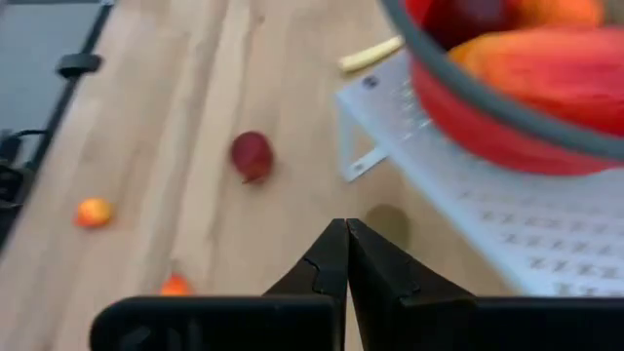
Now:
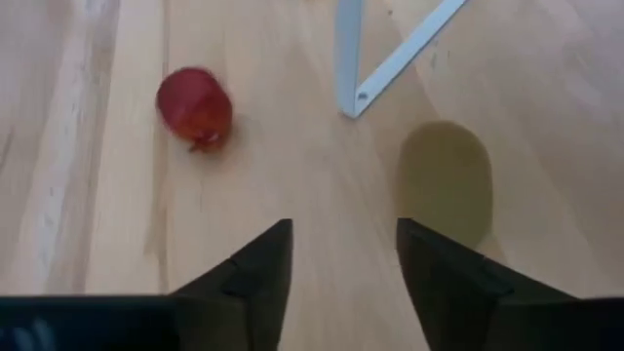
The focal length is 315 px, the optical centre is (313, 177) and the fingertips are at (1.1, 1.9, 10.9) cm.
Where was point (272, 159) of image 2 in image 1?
[291, 197]
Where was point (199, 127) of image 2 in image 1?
[252, 172]
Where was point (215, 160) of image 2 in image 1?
[257, 189]
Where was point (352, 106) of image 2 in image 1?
[346, 177]
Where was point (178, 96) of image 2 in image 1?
[244, 150]
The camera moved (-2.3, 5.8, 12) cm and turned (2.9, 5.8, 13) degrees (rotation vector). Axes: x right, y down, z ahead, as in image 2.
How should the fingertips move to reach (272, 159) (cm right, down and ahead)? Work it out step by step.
In image 1: (291, 197)
Lens distortion: small
With the camera's turn undone = (291, 197) rotated by (-2.9, -5.8, -13) degrees = (266, 221)
Shift in y = 221 - 159 = 62 px
Pixels from centre = 221 - 177 = 44 px
Depth = (focal length × move down - pixels from centre × move ahead) / shift = (315 × 5.8 - 44 × 12) / 62 = (1827 - 528) / 62 = 1299 / 62 = 21.0 cm
Right of the camera = (x - centre x) × depth / focal length = (272 - 313) × 21.0 / 315 = -2.7 cm
Down from the camera = (y - centre y) × depth / focal length = (159 - 177) × 21.0 / 315 = -1.2 cm
From the fingertips = (right, down, depth) - fingertips = (-2.7, -1.2, 21.0) - (1.1, 1.9, 10.9) = (-3.8, -3.1, 10.1) cm
Between the fingers? no
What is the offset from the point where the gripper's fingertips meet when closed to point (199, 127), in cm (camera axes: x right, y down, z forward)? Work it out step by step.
In image 1: (252, 172)
Lens distortion: small
With the camera's turn undone = (252, 172) rotated by (-2.9, -5.8, -13) degrees = (221, 206)
Shift in y = 206 - 127 = 79 px
Pixels from centre = 206 - 177 = 29 px
Depth = (focal length × move down - pixels from centre × move ahead) / shift = (315 × 5.8 - 29 × 12) / 79 = (1827 - 348) / 79 = 1479 / 79 = 18.7 cm
Right of the camera = (x - centre x) × depth / focal length = (199 - 313) × 18.7 / 315 = -6.8 cm
Down from the camera = (y - centre y) × depth / focal length = (127 - 177) × 18.7 / 315 = -3.0 cm
From the fingertips = (right, down, depth) - fingertips = (-6.8, -3.0, 18.7) - (1.1, 1.9, 10.9) = (-7.9, -4.9, 7.8) cm
Between the fingers? no
